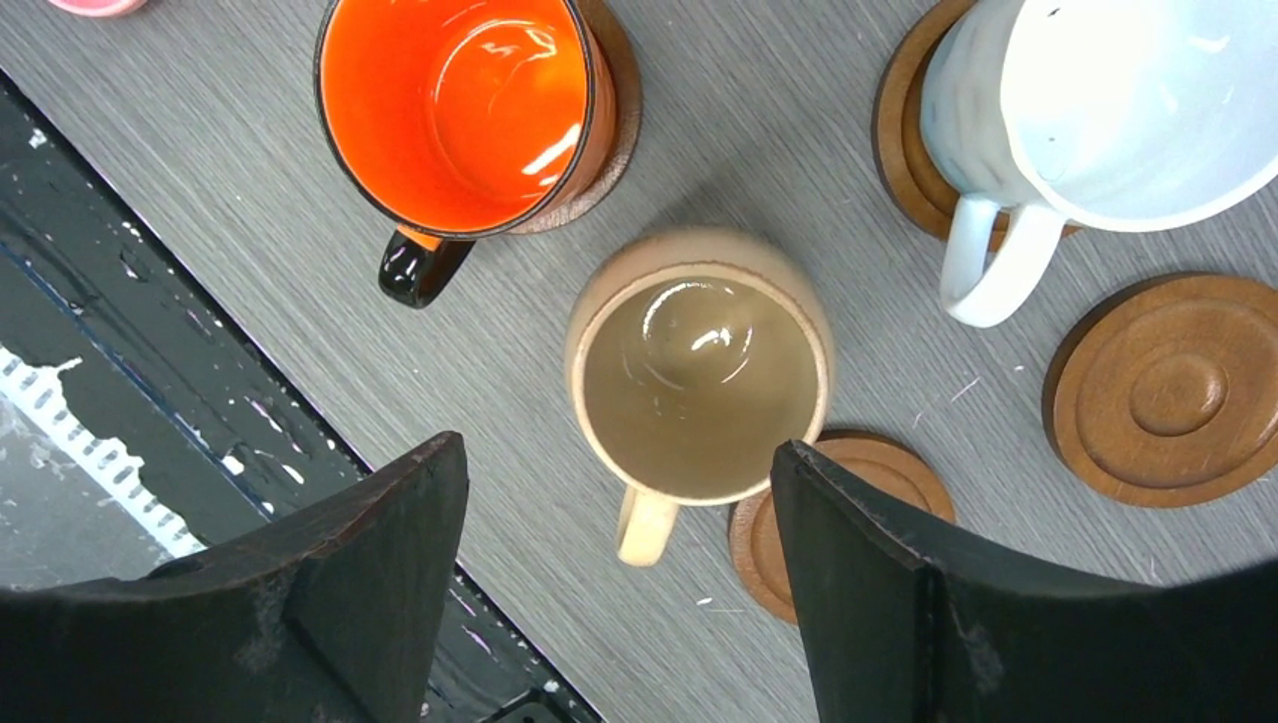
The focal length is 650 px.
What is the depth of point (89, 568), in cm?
37.3
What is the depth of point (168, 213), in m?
0.311
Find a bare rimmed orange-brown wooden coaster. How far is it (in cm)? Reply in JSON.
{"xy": [1159, 387], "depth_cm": 29.3}
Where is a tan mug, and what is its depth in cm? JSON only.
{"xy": [698, 327], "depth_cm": 29.8}
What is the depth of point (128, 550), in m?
0.367
